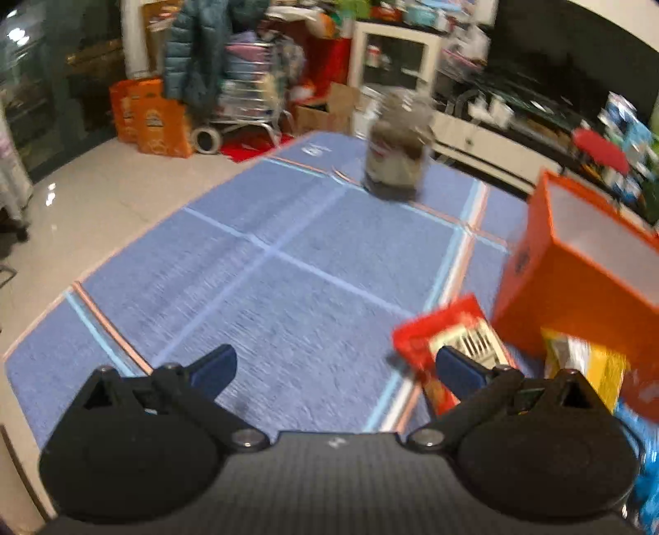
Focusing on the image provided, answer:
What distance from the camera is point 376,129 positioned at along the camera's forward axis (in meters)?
0.32

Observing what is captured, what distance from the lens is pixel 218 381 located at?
11.4cm

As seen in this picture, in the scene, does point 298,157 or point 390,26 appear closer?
point 298,157

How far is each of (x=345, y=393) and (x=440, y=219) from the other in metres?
0.24

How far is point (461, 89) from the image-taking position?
1271 mm

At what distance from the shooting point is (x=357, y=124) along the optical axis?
1.43 metres

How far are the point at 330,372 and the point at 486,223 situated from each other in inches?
11.14

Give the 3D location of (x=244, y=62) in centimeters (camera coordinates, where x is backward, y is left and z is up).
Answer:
(-98.3, 38.8, 85.2)

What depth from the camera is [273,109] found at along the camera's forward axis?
3.913 feet

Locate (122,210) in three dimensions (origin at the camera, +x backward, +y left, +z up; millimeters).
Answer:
(-985, 873, 254)

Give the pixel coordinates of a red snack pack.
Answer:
(444,340)

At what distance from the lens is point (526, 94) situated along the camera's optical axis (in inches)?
45.69

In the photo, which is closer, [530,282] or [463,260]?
[530,282]

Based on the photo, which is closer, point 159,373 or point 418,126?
point 159,373

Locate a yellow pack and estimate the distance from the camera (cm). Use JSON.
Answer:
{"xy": [592, 366], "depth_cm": 15.4}

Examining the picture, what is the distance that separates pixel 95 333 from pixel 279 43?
1336 mm

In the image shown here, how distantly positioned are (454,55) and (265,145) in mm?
1038

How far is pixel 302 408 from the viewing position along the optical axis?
0.18 metres

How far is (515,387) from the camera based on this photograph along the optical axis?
80 millimetres
